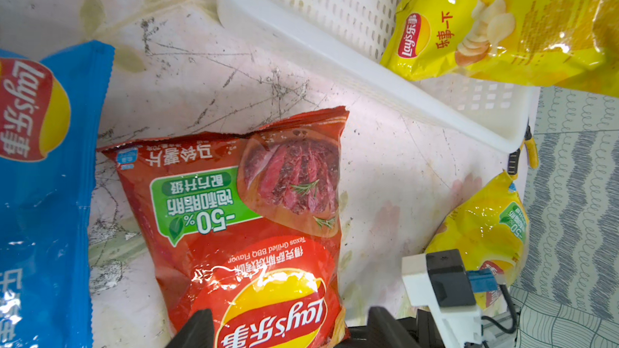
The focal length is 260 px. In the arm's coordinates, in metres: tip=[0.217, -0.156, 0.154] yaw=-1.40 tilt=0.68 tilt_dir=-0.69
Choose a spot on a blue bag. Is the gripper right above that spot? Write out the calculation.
Blue bag: at (2, 213)
Spot straight below the gripper: (228, 260)
Error right in the image ≈ -0.096 m
Error up in the image ≈ 0.037 m
Image right, in the arm's axes = (cos(yaw), sin(yaw)) = (cos(-1.40), sin(-1.40)) = (0.170, -0.985)
Image up, in the arm's axes = (-sin(yaw), cos(yaw)) = (0.985, 0.170)
Move = error right × image right + error up × image up = -0.096 × (0.170, -0.985) + 0.037 × (0.985, 0.170) = (0.020, 0.101) m
New position = tip + move = (0.217, -0.156) + (0.020, 0.101) = (0.237, -0.055) m
Length of the move = √(0.020² + 0.101²) = 0.103 m
Lined up (within 0.02 m)? 0.103 ≥ 0.02, so no
